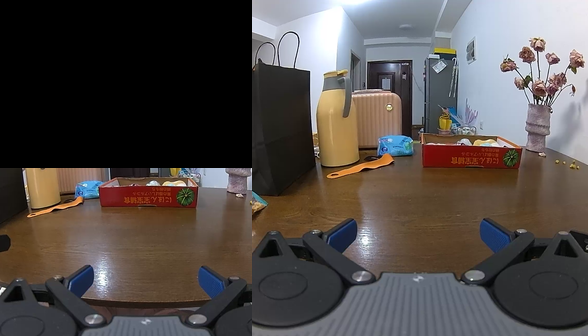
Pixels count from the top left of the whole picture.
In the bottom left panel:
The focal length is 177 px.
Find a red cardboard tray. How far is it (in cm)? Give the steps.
Location: (149, 197)
Opposite edges: (98, 192), (198, 192)
Size in the image = 198 - 98 = 100 px
True size ≈ 32.6 cm
Depth = focal length · true size / size in the image = 177 · 32.6 / 100 = 57.7 cm
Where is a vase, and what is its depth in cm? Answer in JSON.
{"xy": [238, 171], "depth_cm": 73.3}
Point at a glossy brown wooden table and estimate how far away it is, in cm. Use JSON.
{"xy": [146, 235], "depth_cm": 38.5}
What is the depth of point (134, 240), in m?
0.363
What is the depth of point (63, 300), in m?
0.065
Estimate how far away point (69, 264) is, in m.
0.283
